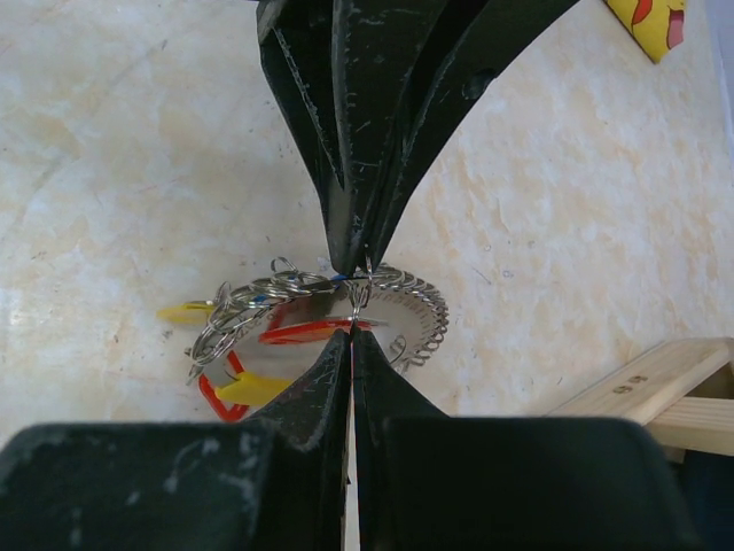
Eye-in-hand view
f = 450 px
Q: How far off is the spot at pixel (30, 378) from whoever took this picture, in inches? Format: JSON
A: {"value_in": 7.2}
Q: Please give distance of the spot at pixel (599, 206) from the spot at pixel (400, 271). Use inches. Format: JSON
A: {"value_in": 11.6}
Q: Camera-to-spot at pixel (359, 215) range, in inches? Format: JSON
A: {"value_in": 5.2}
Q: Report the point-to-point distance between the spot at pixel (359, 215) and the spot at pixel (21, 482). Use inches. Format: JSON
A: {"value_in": 4.2}
